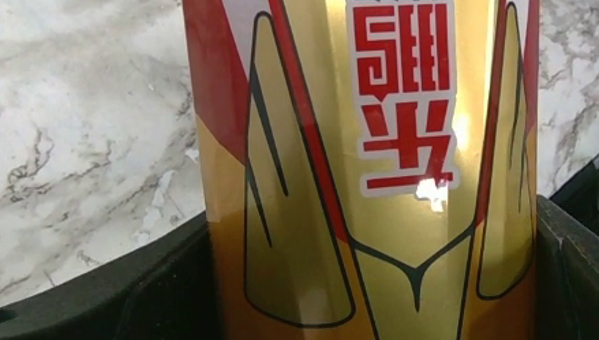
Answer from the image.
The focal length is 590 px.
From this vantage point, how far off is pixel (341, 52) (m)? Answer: 0.088m
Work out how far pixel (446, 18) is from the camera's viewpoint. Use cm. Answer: 8.8cm
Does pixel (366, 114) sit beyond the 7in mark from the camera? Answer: No
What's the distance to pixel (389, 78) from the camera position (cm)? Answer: 8.9cm
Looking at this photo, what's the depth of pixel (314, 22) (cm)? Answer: 8.8cm
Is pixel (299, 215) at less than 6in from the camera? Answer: Yes
